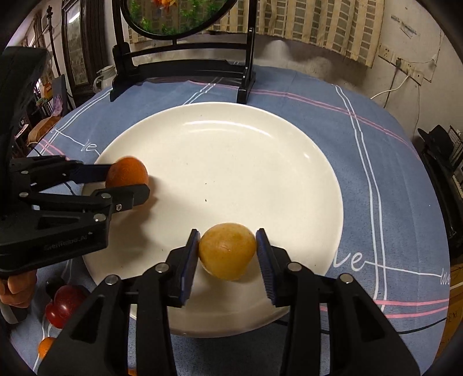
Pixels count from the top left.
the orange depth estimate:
136 mm
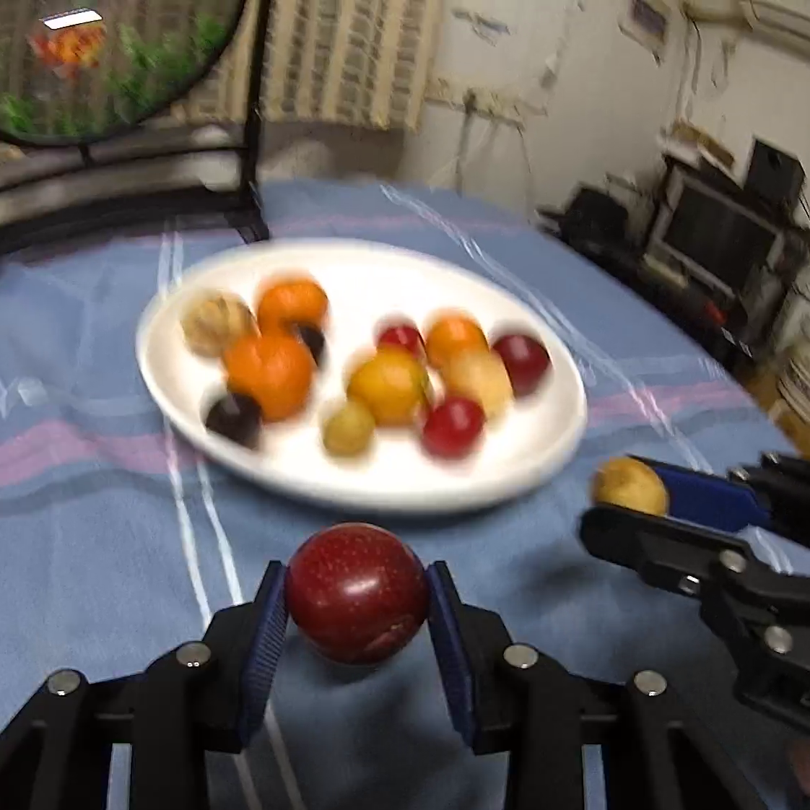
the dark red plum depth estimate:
100 mm
